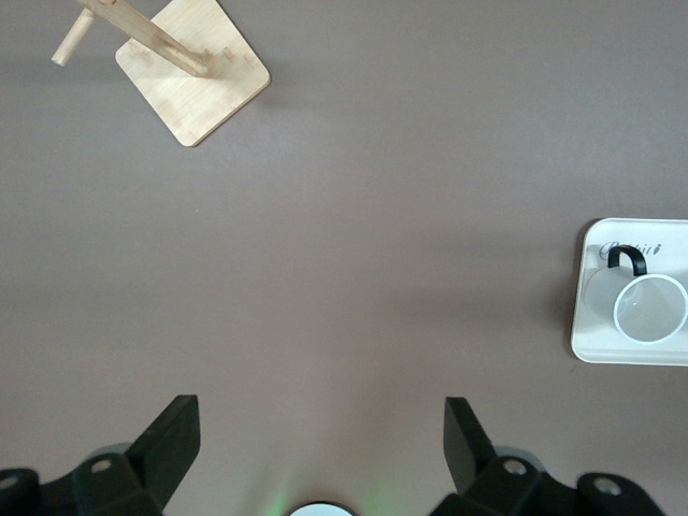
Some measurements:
The cup @ 647,306 appears at a camera distance of 573 millimeters.
The depth of pixel 544,329 is 635 millimeters.
Measured from the camera, the tray @ 590,334 is 625 millimeters away.
The range from the camera to pixel 104,255 is 639 millimeters.
From the lens, pixel 355,37 is about 571 millimeters away.
